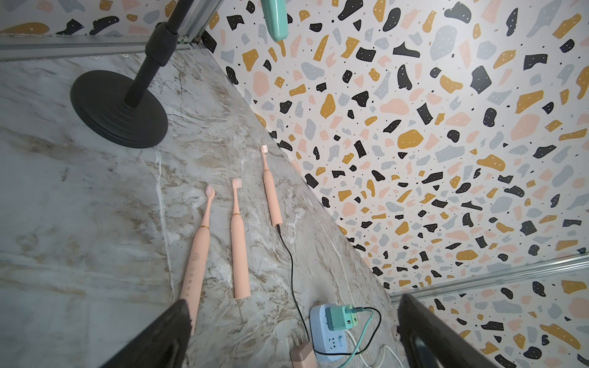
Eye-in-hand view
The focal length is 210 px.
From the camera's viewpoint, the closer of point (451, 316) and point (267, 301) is point (267, 301).
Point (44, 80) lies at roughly 10.0 inches from the camera.
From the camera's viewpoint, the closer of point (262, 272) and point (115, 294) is point (115, 294).
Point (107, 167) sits 10.5 inches from the camera.
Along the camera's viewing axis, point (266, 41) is 21.5 inches out.
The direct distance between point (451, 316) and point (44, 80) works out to 47.4 inches.
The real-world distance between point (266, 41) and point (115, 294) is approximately 23.1 inches.
